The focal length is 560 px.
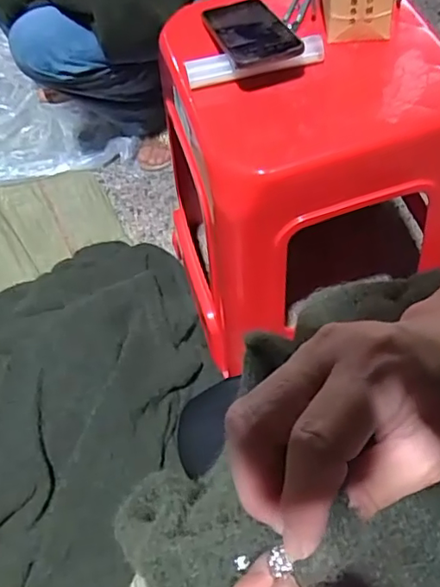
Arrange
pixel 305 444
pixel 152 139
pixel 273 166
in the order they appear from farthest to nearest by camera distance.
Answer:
pixel 152 139 → pixel 273 166 → pixel 305 444

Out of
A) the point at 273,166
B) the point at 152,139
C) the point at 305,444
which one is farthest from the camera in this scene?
the point at 152,139

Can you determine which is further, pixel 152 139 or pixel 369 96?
pixel 152 139

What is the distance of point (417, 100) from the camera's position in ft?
1.882

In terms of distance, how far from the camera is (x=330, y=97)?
60.2cm

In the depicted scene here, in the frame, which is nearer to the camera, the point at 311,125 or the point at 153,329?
the point at 311,125

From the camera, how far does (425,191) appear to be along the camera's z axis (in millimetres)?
630

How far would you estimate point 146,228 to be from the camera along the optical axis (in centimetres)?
116.2

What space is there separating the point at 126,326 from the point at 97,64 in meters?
0.441

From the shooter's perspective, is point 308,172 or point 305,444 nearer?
point 305,444

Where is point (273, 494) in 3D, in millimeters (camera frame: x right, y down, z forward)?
(18, 67, 189)

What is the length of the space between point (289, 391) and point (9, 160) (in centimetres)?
124.6

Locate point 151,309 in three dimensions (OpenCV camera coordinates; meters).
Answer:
(-0.111, 0.025, 0.933)

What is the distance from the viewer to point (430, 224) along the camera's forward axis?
69.2cm

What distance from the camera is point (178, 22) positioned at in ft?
2.237

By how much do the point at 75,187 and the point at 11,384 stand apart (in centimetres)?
54.9

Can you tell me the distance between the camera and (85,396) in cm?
79.2

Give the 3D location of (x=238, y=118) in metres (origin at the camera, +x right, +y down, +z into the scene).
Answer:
(0.021, -0.191, 0.604)

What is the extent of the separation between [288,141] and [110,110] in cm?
64.2

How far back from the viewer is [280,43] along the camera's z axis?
0.578 m

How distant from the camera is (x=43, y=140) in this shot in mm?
1304

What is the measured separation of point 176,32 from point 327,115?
0.231 m

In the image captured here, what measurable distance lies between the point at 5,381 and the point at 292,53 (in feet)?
1.928
